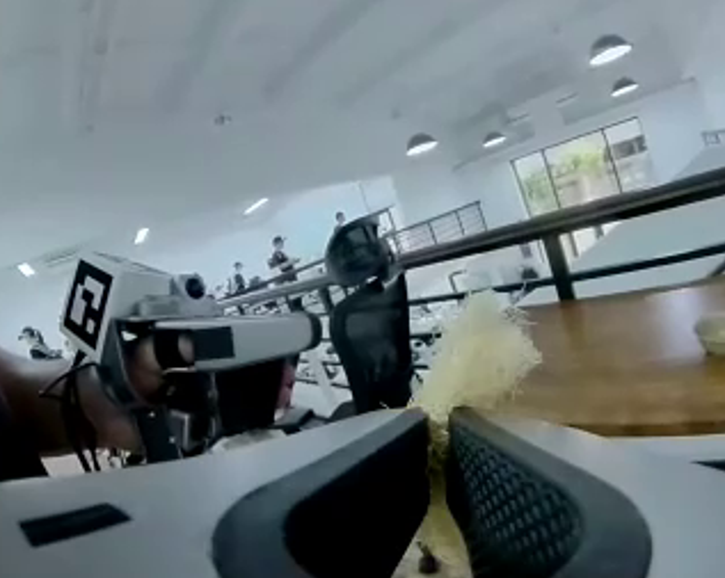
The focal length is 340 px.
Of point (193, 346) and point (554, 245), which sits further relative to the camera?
point (554, 245)

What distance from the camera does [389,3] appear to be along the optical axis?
3201mm

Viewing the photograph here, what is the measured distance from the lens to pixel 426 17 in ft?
11.624

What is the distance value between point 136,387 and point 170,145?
5327 millimetres

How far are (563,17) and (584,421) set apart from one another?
19.182 ft

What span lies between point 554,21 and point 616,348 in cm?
566.0

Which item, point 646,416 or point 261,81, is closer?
point 646,416

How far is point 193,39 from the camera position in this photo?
3.007 metres

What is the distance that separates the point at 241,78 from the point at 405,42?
7.550 feet

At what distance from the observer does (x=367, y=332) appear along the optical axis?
1068mm

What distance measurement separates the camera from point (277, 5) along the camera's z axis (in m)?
2.884

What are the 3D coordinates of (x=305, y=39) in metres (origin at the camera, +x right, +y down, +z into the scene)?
(-0.820, -2.974, 3.589)

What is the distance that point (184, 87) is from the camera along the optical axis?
12.378ft

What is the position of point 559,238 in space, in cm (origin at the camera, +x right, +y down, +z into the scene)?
(68.0, -16.6, 105.7)

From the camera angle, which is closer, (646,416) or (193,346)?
(193,346)

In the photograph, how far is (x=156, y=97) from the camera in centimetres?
373.4

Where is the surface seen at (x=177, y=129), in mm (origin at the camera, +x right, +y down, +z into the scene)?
(-2703, -2151, 4419)

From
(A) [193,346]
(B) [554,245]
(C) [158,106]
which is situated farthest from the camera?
(C) [158,106]

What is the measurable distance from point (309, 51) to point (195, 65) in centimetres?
141.4

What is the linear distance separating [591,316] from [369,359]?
682mm

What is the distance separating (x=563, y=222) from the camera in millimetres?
1005

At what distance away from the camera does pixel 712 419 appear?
357 mm

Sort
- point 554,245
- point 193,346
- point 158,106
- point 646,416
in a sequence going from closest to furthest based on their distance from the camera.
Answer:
point 193,346 → point 646,416 → point 554,245 → point 158,106
